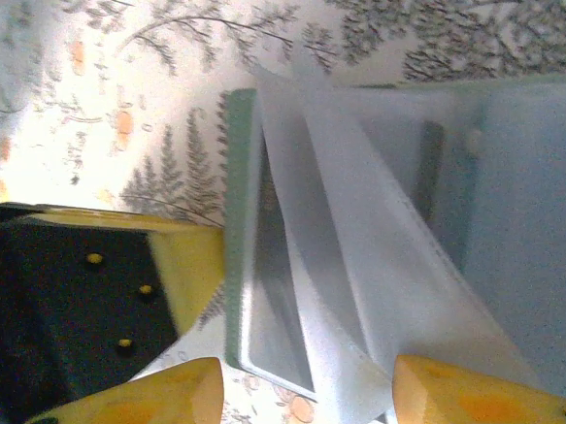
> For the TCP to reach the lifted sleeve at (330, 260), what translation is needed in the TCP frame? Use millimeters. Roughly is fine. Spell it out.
right: seven millimetres, up: eighteen millimetres, forward: twenty-five millimetres
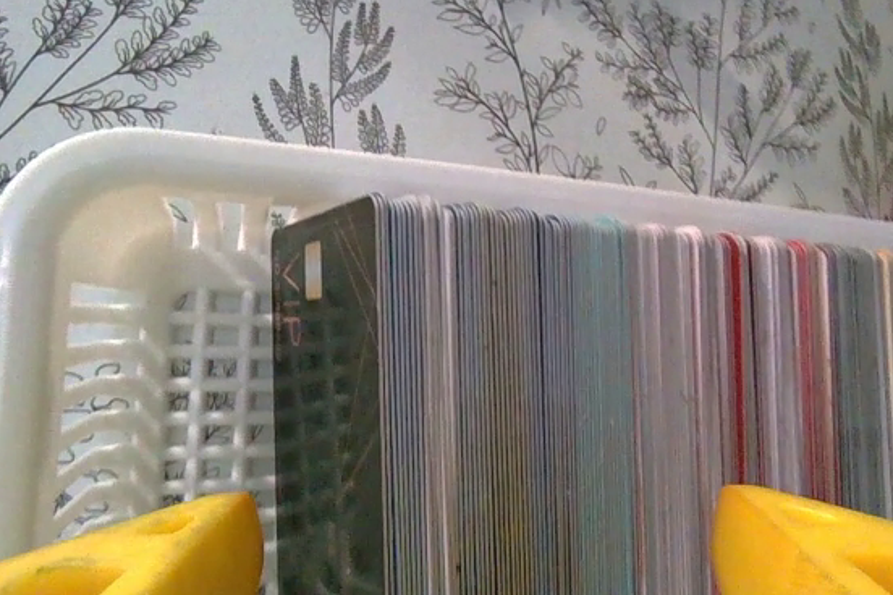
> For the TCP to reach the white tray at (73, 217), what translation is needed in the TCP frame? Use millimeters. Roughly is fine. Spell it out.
left: sixty-six millimetres, up: thirty-nine millimetres, forward: twenty-six millimetres
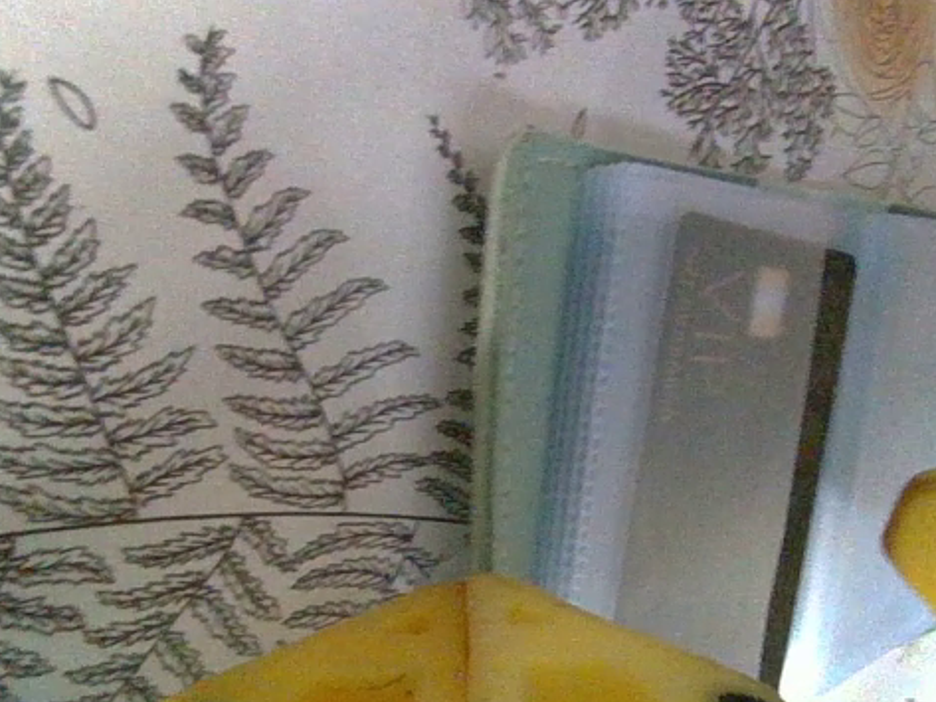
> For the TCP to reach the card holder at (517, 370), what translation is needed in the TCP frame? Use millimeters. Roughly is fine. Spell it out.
right: seven millimetres, up: twenty-two millimetres, forward: twenty-two millimetres
